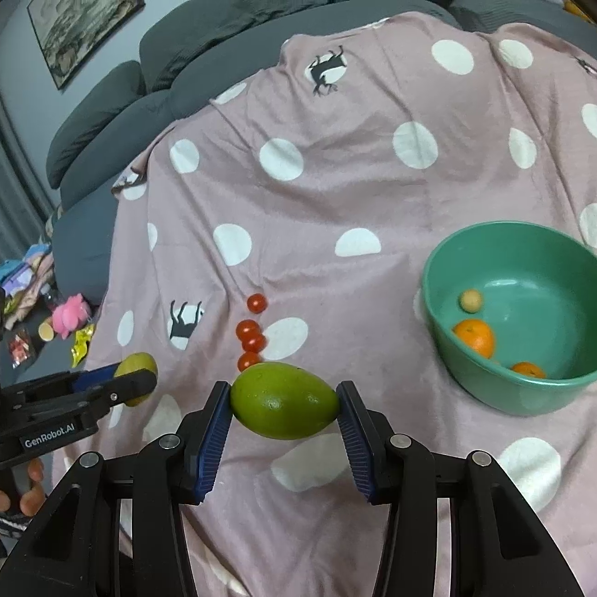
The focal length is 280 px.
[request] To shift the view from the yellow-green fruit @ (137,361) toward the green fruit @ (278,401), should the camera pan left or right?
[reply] Right.
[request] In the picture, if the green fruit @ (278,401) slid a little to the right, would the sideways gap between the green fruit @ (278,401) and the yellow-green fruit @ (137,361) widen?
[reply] Yes.
